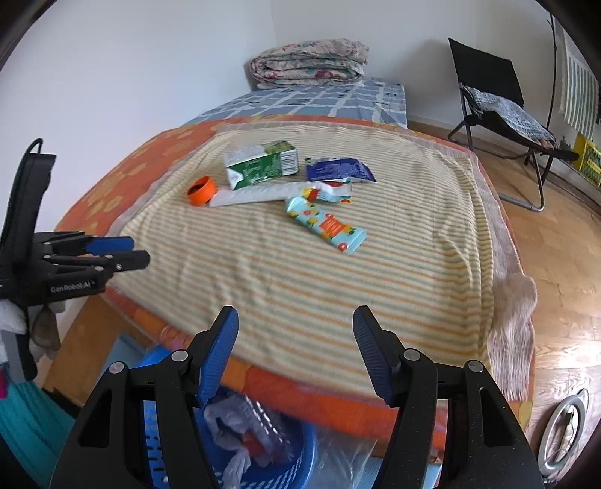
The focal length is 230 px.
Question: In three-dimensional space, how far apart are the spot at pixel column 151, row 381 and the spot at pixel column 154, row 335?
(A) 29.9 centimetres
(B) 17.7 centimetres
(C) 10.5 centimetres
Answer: B

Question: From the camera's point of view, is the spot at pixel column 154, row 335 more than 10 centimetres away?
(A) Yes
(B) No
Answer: A

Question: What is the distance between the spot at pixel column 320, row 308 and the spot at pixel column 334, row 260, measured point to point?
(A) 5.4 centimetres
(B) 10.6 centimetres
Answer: A

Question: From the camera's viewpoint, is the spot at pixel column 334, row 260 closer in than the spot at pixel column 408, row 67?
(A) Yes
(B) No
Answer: A

